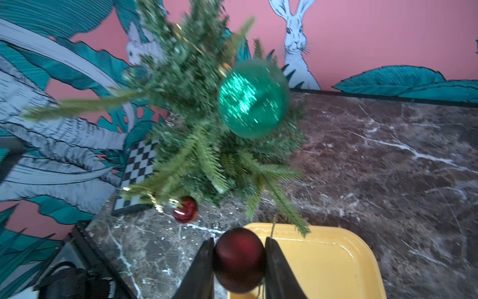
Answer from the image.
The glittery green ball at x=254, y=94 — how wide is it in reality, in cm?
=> 4.9
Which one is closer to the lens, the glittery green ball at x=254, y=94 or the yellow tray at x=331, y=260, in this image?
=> glittery green ball
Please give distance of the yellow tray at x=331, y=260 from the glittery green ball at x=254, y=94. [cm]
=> 35.6
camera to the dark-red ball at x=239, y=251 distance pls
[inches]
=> 3.2
